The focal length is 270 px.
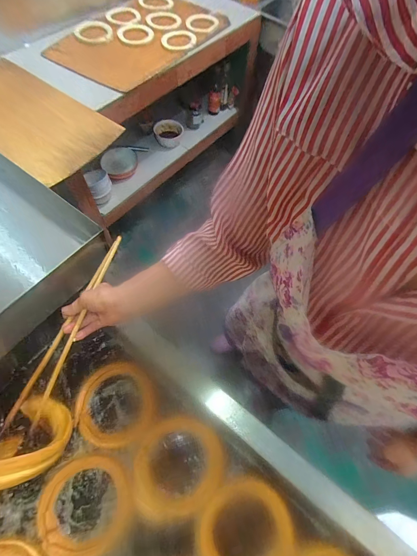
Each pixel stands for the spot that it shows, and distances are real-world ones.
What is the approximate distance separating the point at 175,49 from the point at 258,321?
113.8cm

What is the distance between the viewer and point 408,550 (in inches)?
15.86

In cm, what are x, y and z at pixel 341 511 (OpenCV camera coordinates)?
(20.7, 36.4, 42.6)

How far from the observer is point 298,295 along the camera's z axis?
272 millimetres

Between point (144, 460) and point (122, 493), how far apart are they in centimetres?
5.9

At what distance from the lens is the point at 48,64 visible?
3.509 ft

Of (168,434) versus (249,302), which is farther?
(249,302)

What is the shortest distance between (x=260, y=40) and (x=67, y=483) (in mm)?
1698

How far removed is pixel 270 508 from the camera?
1.559 ft

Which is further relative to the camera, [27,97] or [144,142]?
[144,142]

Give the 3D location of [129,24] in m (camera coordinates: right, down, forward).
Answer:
(-0.315, -1.013, 1.090)

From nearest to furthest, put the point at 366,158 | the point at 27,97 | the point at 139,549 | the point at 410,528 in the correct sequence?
the point at 366,158 → the point at 139,549 → the point at 410,528 → the point at 27,97

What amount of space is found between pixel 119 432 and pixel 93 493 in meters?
0.099

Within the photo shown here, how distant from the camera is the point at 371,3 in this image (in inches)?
5.90

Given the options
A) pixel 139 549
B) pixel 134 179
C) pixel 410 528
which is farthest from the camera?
pixel 134 179

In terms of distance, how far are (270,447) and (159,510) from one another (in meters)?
0.221

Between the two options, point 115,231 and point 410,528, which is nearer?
point 410,528

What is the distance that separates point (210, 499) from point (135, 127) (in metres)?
1.422

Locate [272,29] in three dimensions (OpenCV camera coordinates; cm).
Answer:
(29.0, -113.4, 124.5)

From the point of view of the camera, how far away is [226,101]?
150.8cm

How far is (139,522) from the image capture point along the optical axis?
1.503ft

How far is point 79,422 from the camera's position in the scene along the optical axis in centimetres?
51.7

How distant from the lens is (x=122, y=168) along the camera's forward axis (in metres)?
1.320
